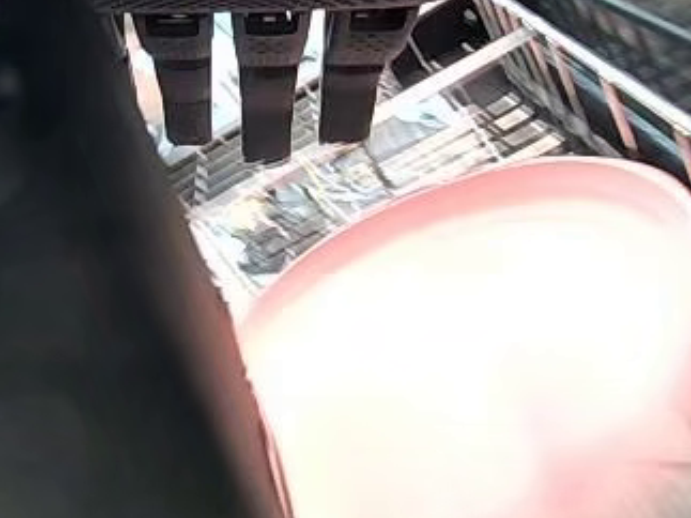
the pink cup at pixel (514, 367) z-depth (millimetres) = 233
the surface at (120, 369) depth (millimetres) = 59
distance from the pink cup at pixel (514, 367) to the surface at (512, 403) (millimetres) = 14
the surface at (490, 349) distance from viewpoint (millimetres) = 246
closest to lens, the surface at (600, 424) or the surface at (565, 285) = surface at (600, 424)
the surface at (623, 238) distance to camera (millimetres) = 229
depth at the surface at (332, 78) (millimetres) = 152
